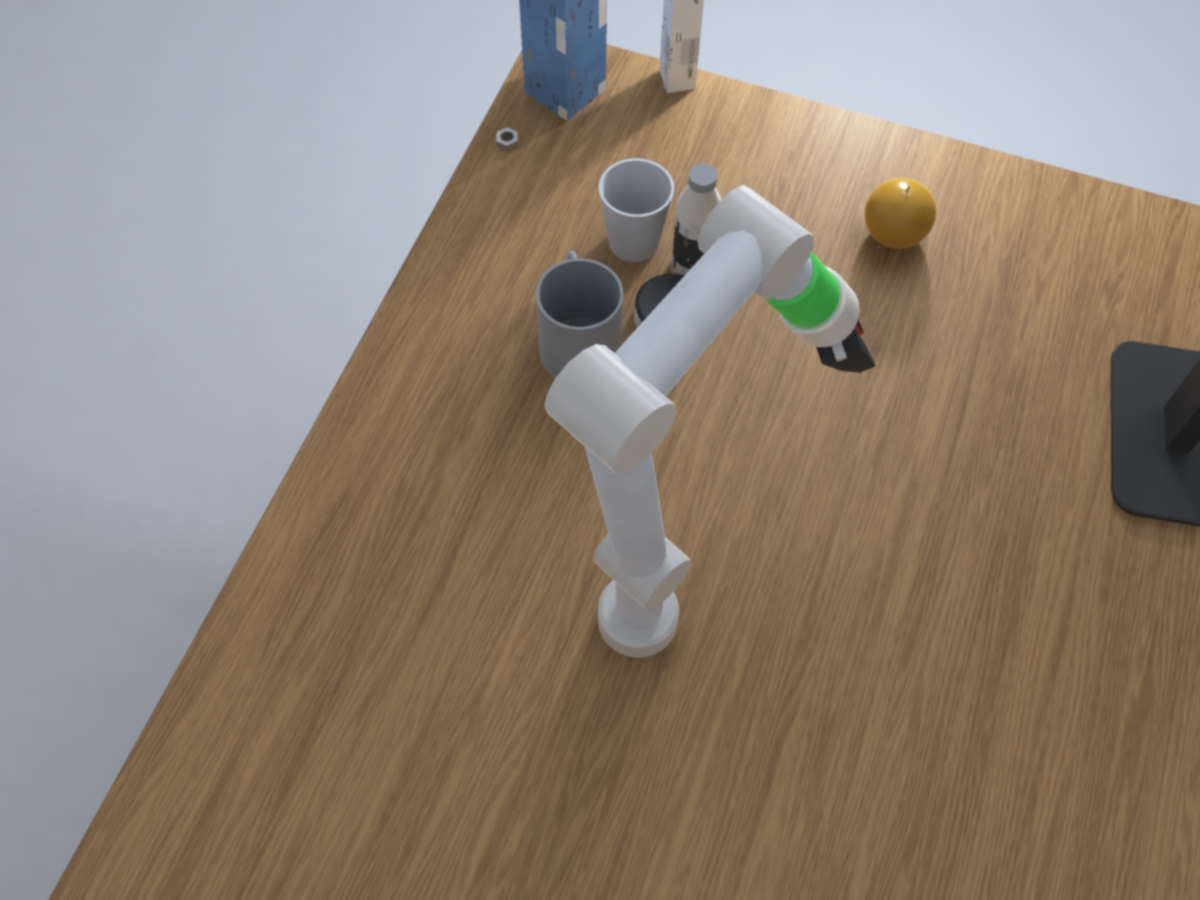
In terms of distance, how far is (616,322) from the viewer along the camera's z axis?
1.358m

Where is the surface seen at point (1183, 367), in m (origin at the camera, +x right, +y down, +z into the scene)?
(0.647, -0.091, 1.432)

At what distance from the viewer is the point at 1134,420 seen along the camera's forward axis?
1.398 m

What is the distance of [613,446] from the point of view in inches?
32.95

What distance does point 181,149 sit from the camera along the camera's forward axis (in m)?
2.418

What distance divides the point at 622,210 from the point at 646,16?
123.6 centimetres

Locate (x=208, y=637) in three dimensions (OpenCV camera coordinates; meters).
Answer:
(-0.388, 0.186, 1.281)

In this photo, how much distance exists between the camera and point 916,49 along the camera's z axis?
100.70 inches

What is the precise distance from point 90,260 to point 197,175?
0.832 feet

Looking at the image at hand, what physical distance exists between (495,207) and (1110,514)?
777 millimetres

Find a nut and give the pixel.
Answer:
(509, 144)

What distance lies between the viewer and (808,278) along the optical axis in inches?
40.73

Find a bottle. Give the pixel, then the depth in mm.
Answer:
[693,216], 1394 mm

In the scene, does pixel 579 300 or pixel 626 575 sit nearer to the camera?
pixel 626 575

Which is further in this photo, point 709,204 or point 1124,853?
point 709,204

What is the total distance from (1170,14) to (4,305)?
7.566 ft

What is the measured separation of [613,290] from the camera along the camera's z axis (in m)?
1.388

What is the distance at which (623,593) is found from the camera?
46.80 inches

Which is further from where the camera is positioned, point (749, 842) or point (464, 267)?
point (464, 267)
